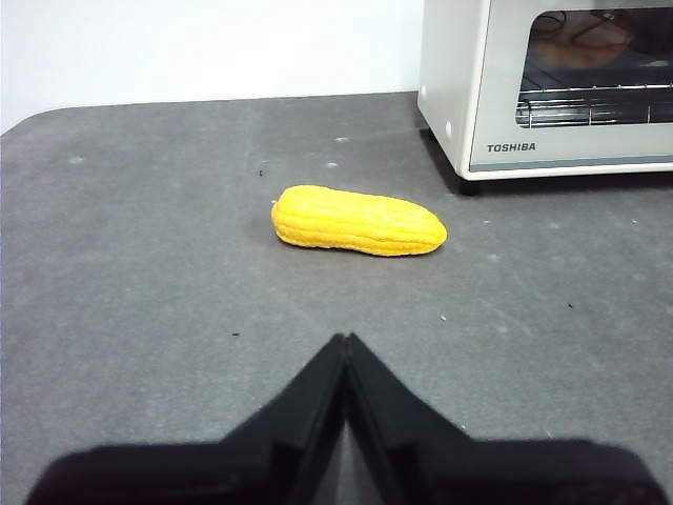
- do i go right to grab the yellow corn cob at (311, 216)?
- Nope
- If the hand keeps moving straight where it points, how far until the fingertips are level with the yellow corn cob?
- 9.3 in
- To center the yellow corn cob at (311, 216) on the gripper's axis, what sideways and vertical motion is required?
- Left by 1.0 in, then down by 1.1 in
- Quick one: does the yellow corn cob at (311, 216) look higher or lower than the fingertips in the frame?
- Higher
